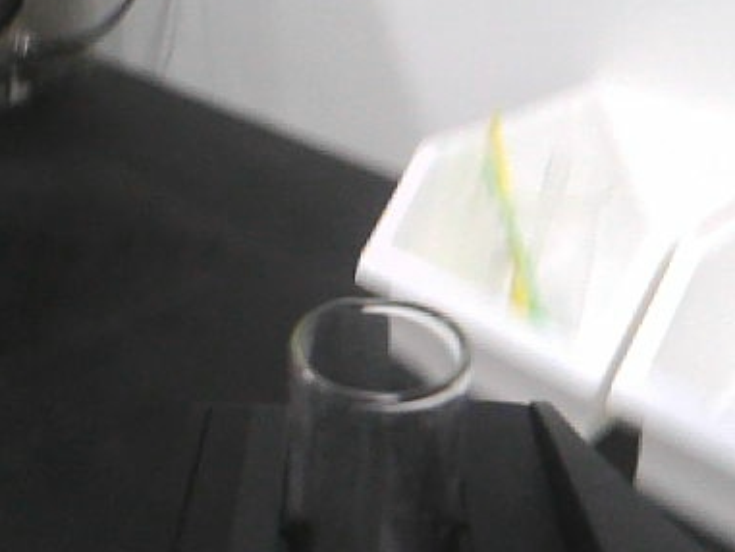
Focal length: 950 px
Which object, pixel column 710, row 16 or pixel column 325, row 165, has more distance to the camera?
pixel column 325, row 165
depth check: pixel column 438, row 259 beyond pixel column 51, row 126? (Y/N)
N
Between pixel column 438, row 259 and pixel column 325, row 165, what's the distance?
roughly 35.0 cm
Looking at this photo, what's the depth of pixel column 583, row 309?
I'd say 60.4 cm.
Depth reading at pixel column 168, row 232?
Estimated at 75.5 cm.
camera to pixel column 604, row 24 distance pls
The depth is 65.6 cm.
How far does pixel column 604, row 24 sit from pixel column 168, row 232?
It's about 36.5 cm.
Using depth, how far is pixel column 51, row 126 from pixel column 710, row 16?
Approximately 62.6 cm.
